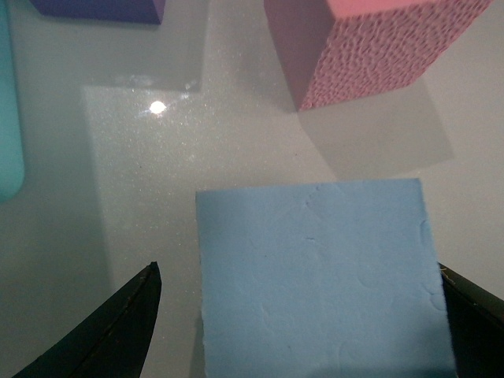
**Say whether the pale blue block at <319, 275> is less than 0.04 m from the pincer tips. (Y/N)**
Y

